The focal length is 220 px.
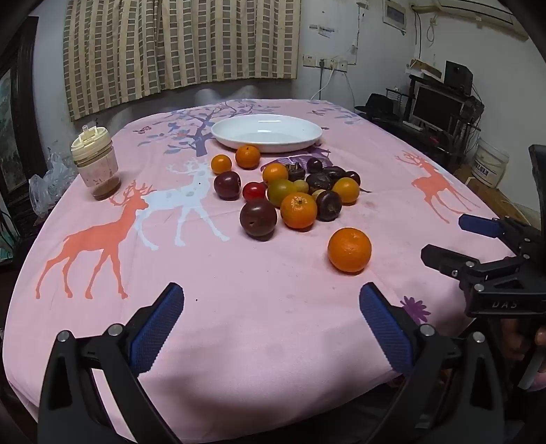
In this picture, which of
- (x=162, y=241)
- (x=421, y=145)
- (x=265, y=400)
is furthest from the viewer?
(x=421, y=145)

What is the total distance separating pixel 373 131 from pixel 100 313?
725mm

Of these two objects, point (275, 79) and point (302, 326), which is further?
point (275, 79)

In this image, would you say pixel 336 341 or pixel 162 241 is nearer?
pixel 336 341

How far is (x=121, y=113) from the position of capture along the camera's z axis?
3.083ft

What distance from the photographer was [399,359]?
2.35 inches

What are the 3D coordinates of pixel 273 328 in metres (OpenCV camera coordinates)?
(0.000, 0.086, 0.159)

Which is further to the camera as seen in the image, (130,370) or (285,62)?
(285,62)

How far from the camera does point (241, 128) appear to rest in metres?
0.517

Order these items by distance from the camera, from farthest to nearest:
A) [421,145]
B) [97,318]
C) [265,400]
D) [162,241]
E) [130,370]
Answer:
[421,145] → [162,241] → [97,318] → [265,400] → [130,370]

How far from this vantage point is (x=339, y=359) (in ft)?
0.440

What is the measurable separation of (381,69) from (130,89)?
1.702 meters

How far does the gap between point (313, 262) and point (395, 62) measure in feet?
6.118

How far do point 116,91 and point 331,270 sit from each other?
4.411ft

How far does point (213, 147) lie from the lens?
432 millimetres

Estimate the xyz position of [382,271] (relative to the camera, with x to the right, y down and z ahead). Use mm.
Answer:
(114, 51, 199)

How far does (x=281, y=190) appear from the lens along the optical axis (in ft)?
0.881

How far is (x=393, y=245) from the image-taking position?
231 millimetres

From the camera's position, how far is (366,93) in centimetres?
130.9

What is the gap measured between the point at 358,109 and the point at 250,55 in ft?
2.684

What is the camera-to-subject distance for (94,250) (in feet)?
0.692

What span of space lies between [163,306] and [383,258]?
21.7cm

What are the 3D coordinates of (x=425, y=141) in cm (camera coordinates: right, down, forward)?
(82.8, -44.1, 89.2)
